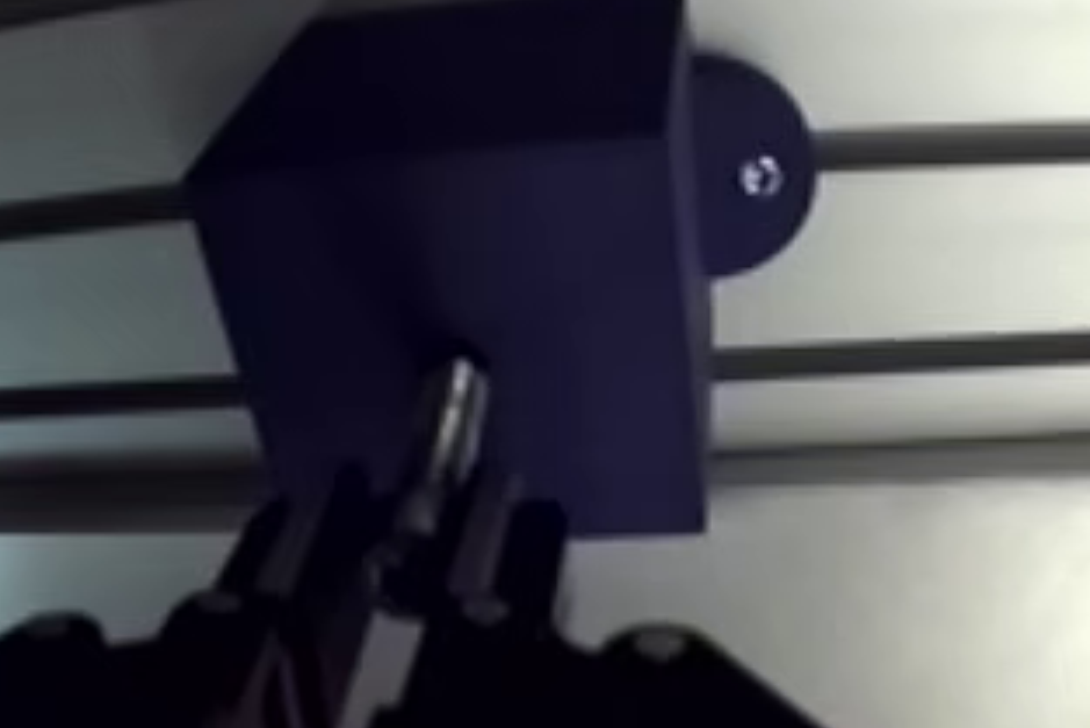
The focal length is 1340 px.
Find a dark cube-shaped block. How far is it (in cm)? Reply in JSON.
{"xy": [444, 168], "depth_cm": 19.0}
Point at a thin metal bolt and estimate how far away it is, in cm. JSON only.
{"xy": [760, 172], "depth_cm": 25.0}
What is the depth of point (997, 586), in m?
0.315
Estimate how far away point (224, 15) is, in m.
0.247
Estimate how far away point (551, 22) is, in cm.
22.9
